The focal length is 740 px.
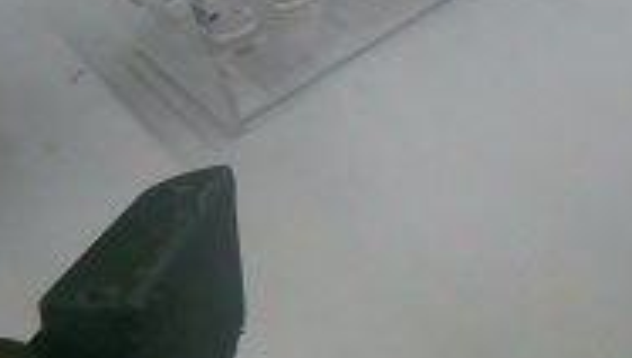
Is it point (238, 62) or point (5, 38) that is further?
point (5, 38)

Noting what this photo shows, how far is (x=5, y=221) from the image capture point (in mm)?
258

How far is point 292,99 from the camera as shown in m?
0.273

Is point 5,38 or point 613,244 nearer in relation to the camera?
point 613,244

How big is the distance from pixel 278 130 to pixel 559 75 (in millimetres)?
101

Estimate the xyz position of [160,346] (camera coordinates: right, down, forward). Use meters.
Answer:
(-0.015, 0.017, 0.076)

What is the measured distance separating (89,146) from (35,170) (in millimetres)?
20

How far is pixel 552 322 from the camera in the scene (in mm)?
190

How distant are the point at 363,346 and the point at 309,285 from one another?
2.7 cm

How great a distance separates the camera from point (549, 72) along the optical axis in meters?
0.259

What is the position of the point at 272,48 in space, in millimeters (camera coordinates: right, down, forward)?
(-16, -50, 291)

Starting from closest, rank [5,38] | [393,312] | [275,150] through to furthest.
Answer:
[393,312] → [275,150] → [5,38]

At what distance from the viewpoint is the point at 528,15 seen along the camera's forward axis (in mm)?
284

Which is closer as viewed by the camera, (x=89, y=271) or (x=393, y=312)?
(x=89, y=271)

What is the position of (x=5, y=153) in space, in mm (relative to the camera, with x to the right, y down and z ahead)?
(-110, -9, 281)

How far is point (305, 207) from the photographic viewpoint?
0.236m

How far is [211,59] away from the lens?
0.247 m

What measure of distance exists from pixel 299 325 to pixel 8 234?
0.108 m

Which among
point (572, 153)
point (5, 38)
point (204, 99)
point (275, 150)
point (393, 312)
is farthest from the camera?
point (5, 38)

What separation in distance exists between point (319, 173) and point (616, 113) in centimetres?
10.2

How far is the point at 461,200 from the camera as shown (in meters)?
0.226

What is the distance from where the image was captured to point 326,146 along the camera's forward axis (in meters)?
0.254

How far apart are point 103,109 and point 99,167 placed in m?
0.031
